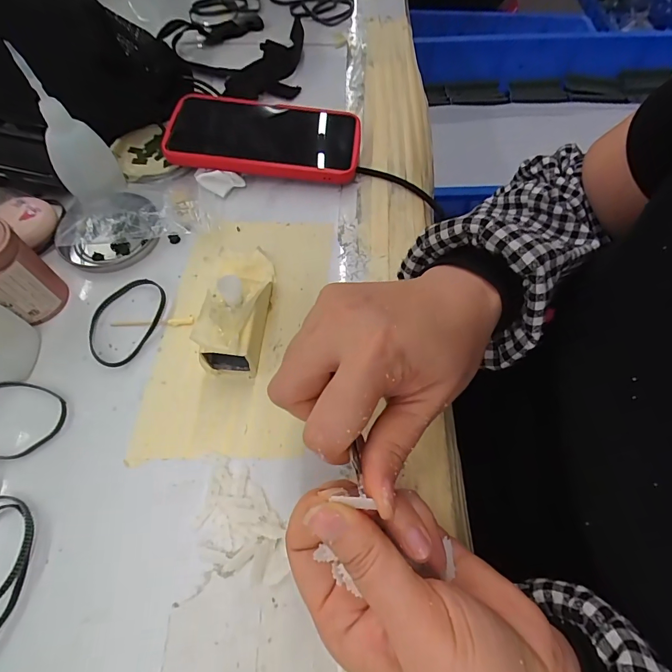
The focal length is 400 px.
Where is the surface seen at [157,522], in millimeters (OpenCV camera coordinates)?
(-101, 105, 226)

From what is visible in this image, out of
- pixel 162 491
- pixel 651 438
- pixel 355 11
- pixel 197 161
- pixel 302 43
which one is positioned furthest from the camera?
pixel 355 11

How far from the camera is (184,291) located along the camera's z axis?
0.30 meters

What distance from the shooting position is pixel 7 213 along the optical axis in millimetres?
315

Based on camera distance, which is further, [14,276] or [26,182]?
[26,182]

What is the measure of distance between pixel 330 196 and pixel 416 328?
0.23 metres

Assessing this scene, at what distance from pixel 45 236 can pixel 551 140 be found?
0.72 meters

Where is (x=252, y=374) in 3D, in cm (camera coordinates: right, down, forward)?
(-5.6, 2.6, 26.9)

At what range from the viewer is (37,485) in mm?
235

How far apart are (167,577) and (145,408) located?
10.0 cm

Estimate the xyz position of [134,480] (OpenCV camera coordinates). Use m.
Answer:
(-0.119, 0.086, 0.237)

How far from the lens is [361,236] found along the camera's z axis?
0.33m

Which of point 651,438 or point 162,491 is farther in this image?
point 651,438

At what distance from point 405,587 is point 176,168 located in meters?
0.36

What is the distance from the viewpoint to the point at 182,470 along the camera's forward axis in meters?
0.24

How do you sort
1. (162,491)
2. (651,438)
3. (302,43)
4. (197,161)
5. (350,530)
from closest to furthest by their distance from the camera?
(350,530) → (162,491) → (651,438) → (197,161) → (302,43)

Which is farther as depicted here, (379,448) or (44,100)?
(44,100)

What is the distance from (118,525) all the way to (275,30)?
543mm

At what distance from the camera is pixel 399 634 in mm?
136

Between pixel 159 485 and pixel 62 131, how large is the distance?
0.27 meters

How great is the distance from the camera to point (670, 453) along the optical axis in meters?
0.27

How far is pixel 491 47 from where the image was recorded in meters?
0.71

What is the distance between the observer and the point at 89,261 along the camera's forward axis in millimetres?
319
